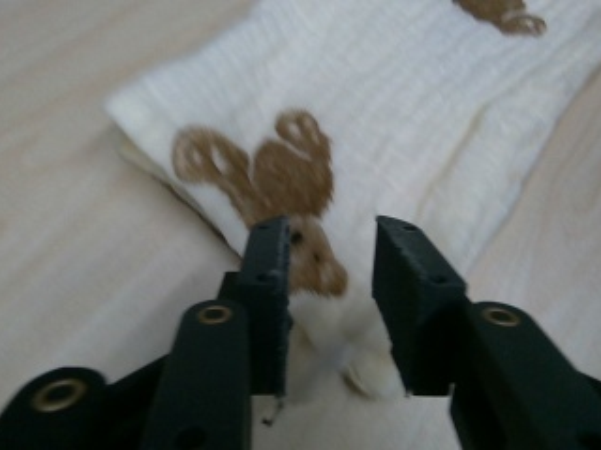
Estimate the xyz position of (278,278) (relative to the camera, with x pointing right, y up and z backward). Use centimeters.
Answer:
(-0.4, -1.0, -7.9)

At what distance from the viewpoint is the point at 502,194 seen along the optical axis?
16.9 cm

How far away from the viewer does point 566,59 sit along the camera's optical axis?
20.8 centimetres

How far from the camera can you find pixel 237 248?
145 mm

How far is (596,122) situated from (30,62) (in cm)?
25.7

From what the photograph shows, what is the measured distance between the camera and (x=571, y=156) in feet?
0.595

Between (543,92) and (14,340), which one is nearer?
(14,340)

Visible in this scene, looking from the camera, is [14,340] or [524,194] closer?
[14,340]

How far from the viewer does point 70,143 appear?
0.159 metres

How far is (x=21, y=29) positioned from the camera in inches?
7.10

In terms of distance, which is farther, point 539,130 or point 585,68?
point 585,68

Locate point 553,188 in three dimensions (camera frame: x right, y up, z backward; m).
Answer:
(0.107, 0.016, -0.173)

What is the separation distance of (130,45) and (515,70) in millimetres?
184

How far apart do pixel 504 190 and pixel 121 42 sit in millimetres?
180

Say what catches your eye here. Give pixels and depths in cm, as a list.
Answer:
- cloth (340, 325): 14.0 cm

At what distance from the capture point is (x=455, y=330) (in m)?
0.075

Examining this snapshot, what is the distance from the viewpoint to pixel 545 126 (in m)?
0.187

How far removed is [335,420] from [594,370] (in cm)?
9.4
